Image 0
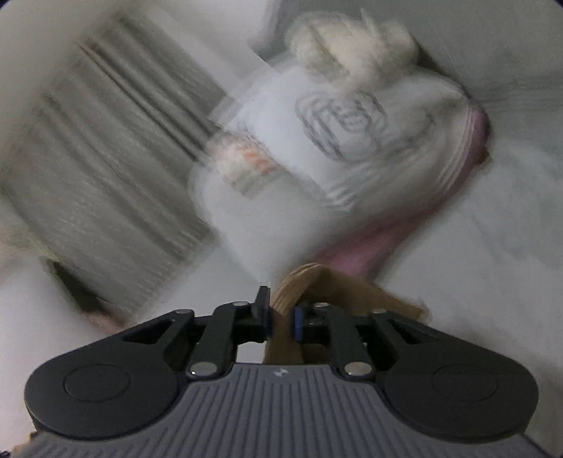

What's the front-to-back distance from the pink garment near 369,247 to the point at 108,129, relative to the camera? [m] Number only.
1.47
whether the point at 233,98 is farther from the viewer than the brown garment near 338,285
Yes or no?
Yes
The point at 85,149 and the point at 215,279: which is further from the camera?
point at 85,149
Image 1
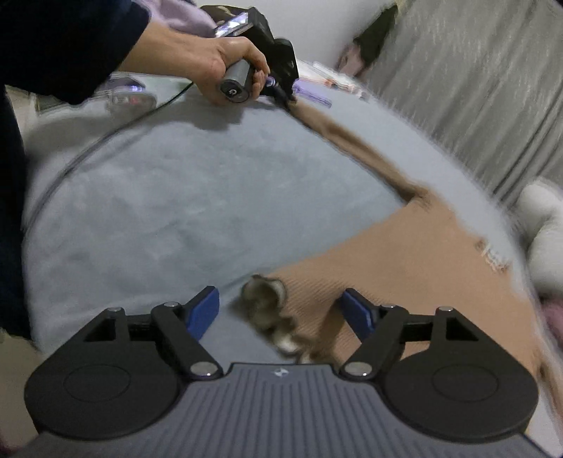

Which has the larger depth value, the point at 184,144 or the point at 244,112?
point at 244,112
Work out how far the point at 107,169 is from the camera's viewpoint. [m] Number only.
0.17
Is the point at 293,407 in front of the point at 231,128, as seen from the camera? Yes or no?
Yes
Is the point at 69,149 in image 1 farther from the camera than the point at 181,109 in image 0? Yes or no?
No
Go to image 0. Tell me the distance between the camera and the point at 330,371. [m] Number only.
0.06
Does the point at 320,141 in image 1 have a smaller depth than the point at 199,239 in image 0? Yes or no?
Yes
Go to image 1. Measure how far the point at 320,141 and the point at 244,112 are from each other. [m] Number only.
0.13
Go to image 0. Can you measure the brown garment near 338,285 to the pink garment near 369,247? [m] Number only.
0.29
